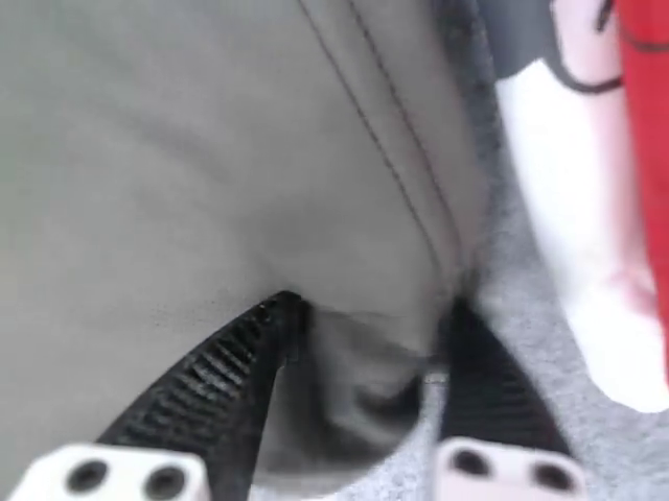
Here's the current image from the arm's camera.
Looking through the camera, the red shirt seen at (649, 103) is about 7.0 centimeters away.
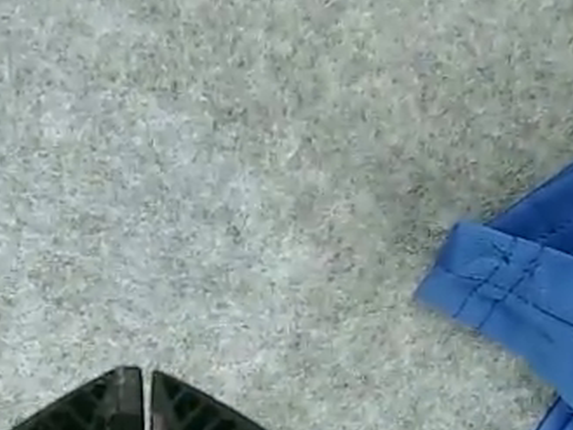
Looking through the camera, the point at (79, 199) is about 20.2 centimeters away.
